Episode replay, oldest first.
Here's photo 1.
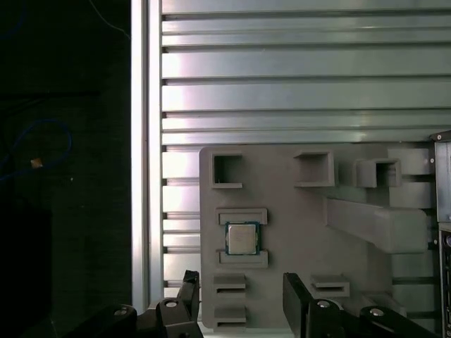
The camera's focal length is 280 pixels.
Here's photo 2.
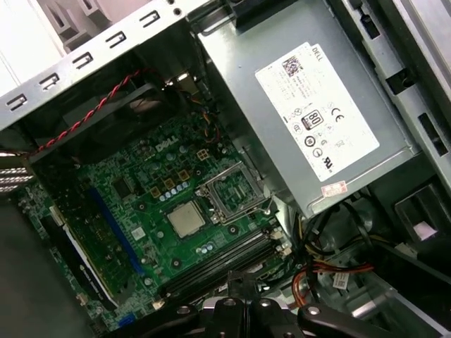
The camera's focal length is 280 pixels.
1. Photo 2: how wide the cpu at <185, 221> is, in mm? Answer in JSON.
{"result_mm": 33}
